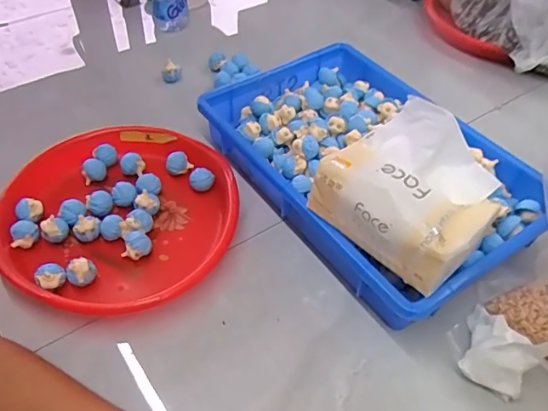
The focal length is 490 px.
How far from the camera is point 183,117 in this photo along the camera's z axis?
3.021ft

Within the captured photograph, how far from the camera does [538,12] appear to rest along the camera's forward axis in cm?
67.9

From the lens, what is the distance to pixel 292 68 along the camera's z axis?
0.656 metres

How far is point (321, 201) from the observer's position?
0.466 meters

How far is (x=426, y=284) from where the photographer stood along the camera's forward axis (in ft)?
1.378

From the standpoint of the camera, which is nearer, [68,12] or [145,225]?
[145,225]

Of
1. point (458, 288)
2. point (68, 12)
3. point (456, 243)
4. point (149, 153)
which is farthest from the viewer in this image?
point (68, 12)

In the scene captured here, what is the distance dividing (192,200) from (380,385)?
0.284 metres

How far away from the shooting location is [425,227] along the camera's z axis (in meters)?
0.400

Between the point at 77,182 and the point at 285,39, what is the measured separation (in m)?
0.521

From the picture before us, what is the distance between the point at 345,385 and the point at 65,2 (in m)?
0.763

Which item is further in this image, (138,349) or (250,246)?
(250,246)

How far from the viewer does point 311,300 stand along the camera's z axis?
0.490 m

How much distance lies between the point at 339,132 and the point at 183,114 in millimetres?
426

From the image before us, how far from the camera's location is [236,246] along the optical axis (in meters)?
0.529

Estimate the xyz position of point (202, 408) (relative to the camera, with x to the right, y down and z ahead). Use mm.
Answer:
(-60, 170, 404)

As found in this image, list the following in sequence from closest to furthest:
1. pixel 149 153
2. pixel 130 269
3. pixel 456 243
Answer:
pixel 456 243 → pixel 130 269 → pixel 149 153

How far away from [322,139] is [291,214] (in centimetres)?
10.2

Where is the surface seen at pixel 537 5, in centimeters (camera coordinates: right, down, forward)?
(35.2, -26.8, 68.3)

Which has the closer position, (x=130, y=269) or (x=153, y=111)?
(x=130, y=269)

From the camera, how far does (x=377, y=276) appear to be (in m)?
0.443

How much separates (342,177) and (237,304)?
162 mm

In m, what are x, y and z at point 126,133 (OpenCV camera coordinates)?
(-0.180, -0.088, 0.590)
